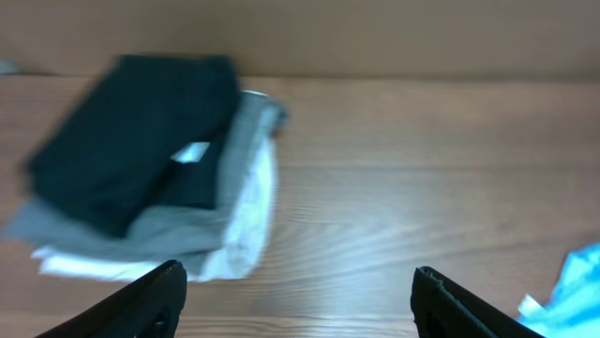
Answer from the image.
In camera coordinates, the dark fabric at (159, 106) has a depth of 13 inches.
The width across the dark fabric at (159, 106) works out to 7 inches.
